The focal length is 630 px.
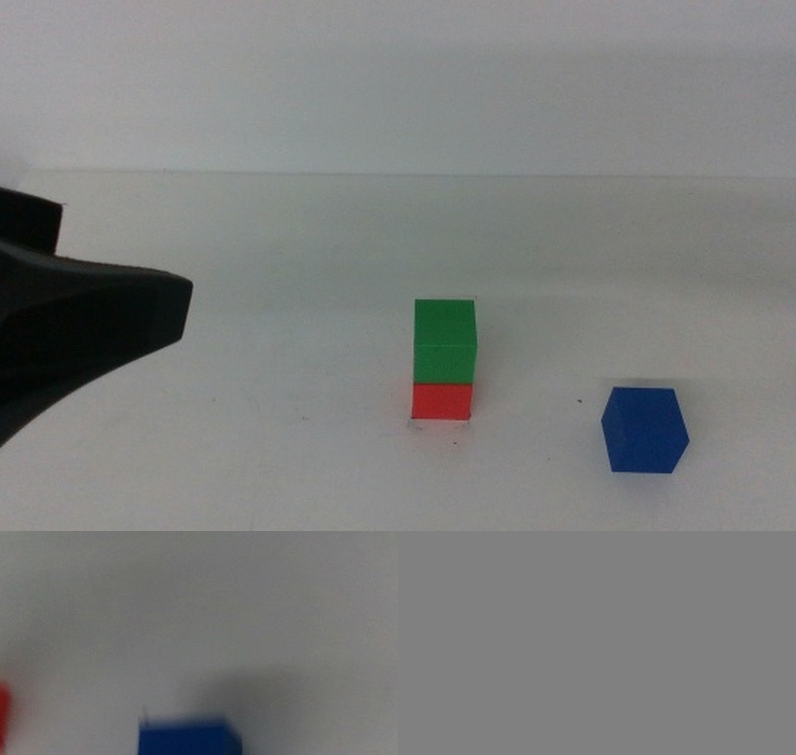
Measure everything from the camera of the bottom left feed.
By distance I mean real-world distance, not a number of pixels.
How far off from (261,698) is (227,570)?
0.096m

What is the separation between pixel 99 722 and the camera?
41.7cm

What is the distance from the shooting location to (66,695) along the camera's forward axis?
16.95 inches

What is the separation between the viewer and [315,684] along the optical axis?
1.288 feet

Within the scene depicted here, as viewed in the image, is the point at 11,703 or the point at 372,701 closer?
the point at 372,701

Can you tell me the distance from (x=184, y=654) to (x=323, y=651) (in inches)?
3.59

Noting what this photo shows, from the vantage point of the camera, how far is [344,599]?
409mm

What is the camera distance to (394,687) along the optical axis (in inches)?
15.00

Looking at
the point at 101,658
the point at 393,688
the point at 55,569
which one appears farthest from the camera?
the point at 55,569

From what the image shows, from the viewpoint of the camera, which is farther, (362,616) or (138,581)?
(138,581)

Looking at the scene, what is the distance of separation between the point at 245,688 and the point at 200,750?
78 millimetres

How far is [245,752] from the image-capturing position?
0.389 m

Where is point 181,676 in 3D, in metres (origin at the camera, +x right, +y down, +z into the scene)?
(-0.011, 0.022, 0.414)

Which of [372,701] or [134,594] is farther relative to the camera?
[134,594]

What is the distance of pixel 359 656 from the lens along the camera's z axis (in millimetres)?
392

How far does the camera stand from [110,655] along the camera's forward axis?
434 mm

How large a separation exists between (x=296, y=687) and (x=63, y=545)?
0.699 ft

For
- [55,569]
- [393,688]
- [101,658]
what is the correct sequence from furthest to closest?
[55,569], [101,658], [393,688]

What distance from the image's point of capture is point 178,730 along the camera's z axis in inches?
13.41

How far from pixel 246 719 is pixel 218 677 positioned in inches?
1.34

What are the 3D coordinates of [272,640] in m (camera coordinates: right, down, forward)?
(0.048, -0.002, 0.410)

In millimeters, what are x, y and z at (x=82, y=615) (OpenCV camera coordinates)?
(-83, -20, 454)

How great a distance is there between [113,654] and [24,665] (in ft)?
0.218
